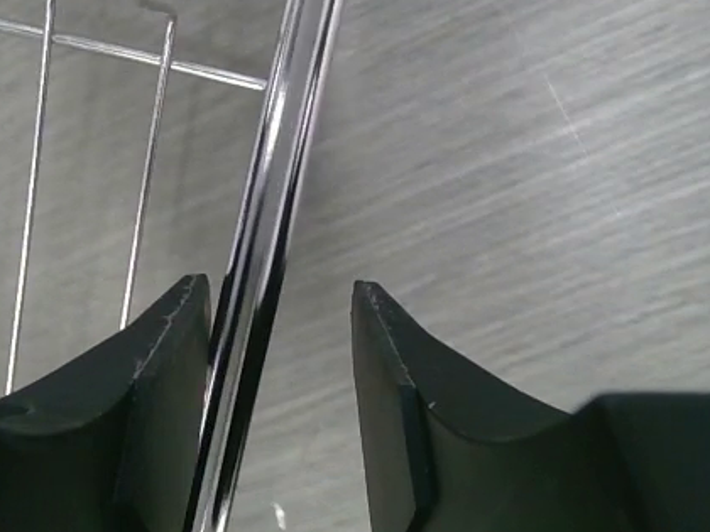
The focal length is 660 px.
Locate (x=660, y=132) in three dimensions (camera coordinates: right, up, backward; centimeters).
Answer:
(8.0, 3.5, -17.9)

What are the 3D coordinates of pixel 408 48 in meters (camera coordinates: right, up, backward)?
(0.014, 0.058, -0.175)

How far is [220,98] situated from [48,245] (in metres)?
0.07

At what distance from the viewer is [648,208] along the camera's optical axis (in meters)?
0.18

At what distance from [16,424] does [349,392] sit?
14.3cm

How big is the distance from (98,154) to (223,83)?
0.04 metres

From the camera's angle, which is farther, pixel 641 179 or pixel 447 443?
pixel 641 179

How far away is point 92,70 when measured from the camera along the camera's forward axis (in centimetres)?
17.9

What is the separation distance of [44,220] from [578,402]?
0.17 meters

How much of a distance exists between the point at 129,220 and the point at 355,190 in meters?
0.07

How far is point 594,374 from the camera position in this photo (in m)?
0.20

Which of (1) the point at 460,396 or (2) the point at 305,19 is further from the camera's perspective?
(2) the point at 305,19

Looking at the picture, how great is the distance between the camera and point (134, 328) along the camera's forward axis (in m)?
0.11

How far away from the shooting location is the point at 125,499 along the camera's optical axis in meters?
0.07

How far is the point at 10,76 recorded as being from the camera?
18.0 centimetres

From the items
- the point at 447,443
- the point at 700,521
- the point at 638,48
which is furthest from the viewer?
the point at 638,48

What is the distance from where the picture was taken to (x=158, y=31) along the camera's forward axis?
17.6cm

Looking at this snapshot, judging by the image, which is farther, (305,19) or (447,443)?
(305,19)

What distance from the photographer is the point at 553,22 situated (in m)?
0.17

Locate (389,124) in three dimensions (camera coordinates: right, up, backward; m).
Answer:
(0.009, 0.039, -0.181)

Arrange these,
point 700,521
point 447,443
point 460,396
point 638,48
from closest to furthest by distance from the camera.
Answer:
point 700,521 → point 447,443 → point 460,396 → point 638,48

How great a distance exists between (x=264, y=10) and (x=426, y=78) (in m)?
0.05

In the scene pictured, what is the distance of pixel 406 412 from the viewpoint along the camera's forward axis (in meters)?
0.08
